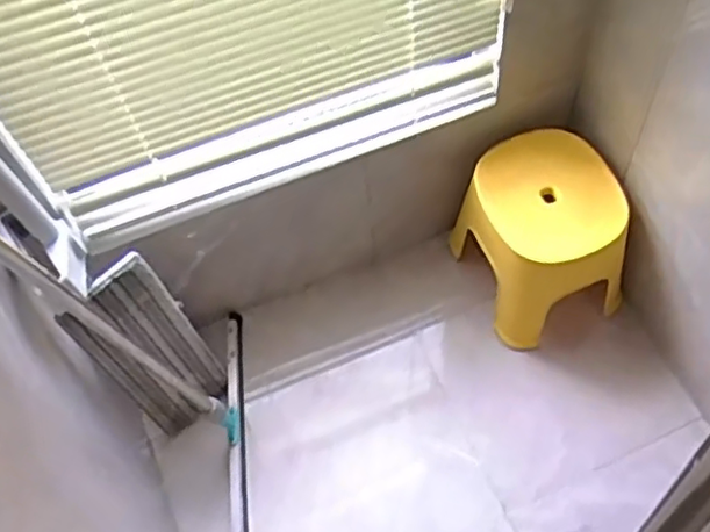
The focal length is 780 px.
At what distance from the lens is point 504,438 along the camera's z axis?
1.50 m

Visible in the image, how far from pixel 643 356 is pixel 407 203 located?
586 millimetres

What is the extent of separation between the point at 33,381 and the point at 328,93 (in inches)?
24.70

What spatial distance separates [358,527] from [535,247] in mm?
600

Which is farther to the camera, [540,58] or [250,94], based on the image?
[540,58]

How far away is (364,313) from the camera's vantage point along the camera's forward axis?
5.792 ft

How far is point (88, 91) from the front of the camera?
1092 millimetres

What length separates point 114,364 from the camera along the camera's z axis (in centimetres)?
129.7

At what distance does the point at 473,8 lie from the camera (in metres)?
1.24

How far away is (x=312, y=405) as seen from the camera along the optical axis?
1.65 m

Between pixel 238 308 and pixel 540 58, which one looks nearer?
pixel 540 58

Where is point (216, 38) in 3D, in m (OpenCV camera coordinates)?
(-0.198, -0.328, 1.149)

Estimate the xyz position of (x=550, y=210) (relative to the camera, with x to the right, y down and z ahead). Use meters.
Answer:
(0.365, -0.103, 1.429)

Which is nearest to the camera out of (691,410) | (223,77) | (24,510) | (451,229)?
(24,510)

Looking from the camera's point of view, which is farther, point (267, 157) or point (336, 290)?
point (336, 290)

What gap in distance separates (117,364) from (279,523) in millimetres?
410

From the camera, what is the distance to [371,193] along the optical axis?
60.82 inches

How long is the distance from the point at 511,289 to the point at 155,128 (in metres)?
0.69

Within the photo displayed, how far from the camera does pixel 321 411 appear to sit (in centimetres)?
165.0

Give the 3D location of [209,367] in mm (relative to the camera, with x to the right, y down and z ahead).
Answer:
(-271, 191, 1479)

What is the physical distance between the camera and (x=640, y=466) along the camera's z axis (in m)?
1.35

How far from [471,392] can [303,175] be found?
53.4 centimetres

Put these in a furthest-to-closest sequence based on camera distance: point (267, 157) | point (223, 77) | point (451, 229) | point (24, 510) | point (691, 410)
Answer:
point (451, 229) > point (691, 410) > point (267, 157) > point (223, 77) > point (24, 510)
